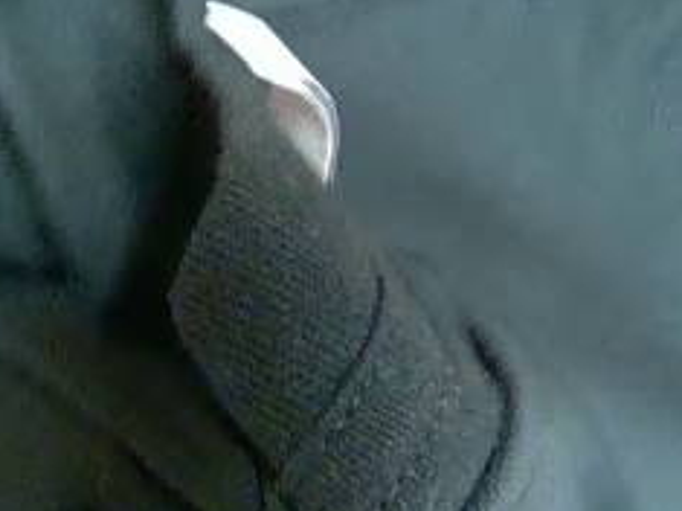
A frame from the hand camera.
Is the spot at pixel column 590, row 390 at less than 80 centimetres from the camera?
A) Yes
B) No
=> A
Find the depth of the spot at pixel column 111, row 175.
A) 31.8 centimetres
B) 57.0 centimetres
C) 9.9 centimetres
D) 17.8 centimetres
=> A
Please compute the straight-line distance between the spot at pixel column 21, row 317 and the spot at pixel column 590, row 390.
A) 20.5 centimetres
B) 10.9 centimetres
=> A
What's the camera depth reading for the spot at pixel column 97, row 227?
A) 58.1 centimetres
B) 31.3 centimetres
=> B
